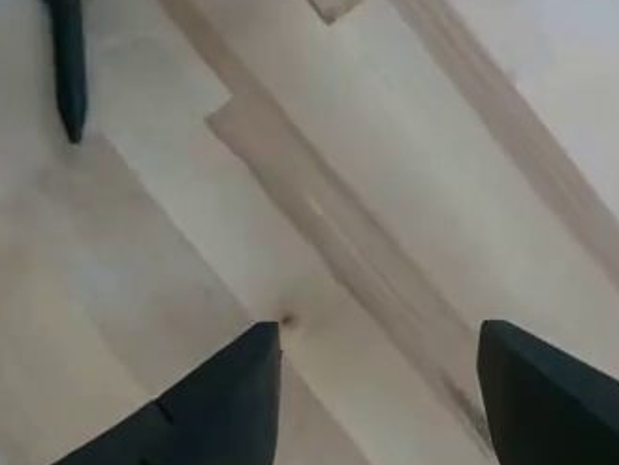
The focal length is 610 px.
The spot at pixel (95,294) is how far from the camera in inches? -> 8.3
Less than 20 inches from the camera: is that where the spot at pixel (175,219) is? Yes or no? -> yes
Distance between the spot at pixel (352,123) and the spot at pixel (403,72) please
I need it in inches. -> 1.1
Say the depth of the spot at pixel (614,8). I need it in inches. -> 9.3
